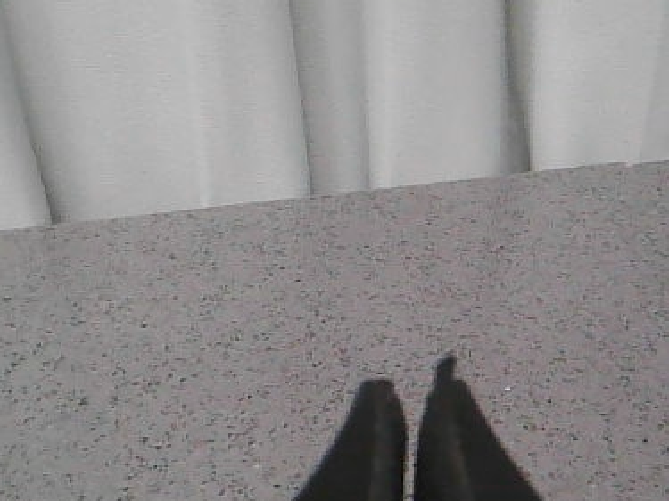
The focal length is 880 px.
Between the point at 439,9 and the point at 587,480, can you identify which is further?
the point at 439,9

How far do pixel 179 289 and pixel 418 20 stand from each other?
0.208 m

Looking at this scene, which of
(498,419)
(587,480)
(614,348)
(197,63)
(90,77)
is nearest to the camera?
(587,480)

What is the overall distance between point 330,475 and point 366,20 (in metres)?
0.457

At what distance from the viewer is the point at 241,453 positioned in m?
0.392

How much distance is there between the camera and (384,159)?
567 mm

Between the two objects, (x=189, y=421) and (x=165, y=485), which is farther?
(x=189, y=421)

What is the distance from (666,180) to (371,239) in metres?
0.210

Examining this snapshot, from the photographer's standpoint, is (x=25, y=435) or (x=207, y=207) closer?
(x=25, y=435)

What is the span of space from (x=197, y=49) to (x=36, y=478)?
0.232 meters

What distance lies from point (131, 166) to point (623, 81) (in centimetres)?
32.0

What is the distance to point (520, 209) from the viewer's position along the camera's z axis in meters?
0.549

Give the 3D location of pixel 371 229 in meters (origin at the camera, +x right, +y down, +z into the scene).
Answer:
(0.023, -0.013, 0.533)

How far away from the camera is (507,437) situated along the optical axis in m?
0.392

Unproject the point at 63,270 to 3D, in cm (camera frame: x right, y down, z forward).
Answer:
(-14.9, 1.0, 50.6)

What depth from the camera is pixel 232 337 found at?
0.455m

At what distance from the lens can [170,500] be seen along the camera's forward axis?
0.373 meters

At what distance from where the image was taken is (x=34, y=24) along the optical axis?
1.681ft

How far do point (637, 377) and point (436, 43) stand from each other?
233 millimetres

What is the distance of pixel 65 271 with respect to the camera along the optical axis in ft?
1.654

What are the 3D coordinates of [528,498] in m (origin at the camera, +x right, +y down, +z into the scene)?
(0.018, 0.023, 0.083)

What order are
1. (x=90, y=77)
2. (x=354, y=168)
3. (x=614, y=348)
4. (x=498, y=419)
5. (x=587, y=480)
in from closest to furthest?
(x=587, y=480) < (x=498, y=419) < (x=614, y=348) < (x=90, y=77) < (x=354, y=168)

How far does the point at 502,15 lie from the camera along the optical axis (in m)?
0.543
